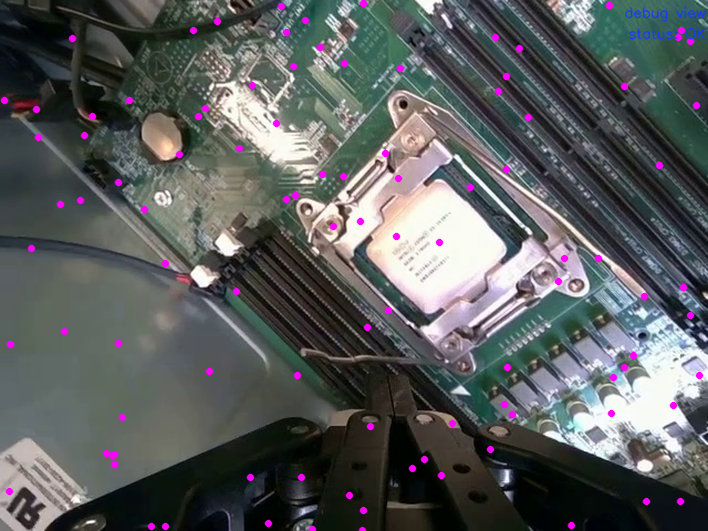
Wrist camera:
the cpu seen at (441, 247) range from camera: 16.8 cm
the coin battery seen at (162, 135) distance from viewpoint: 18.7 cm
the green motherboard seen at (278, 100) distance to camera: 17.4 cm
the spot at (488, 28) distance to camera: 14.5 cm
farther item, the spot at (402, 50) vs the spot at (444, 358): The spot at (444, 358)
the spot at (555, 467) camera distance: 8.9 cm
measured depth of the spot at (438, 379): 19.6 cm
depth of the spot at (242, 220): 19.4 cm
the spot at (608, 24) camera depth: 13.9 cm
